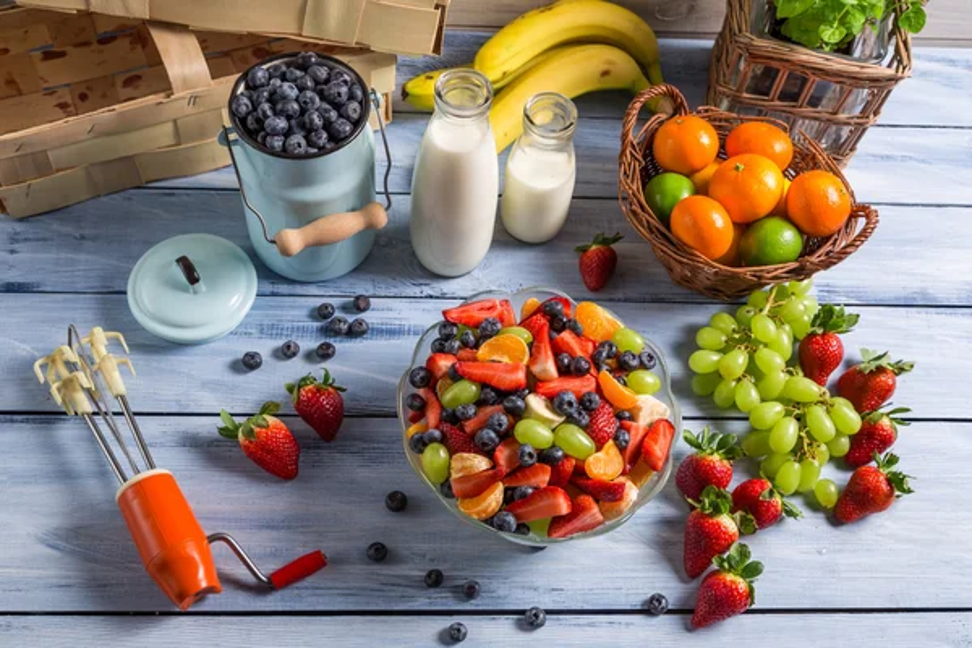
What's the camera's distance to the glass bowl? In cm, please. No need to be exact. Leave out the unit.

107

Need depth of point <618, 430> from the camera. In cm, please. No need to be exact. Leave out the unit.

109

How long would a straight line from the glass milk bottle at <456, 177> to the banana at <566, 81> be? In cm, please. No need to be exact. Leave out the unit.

23

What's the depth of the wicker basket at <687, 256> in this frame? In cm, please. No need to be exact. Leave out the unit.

119

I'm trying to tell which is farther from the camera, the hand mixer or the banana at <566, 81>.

banana

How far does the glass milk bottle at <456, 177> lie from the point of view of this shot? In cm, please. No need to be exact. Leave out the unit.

117

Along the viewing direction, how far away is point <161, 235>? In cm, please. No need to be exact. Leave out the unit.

127

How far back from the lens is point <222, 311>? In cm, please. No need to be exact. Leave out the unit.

120

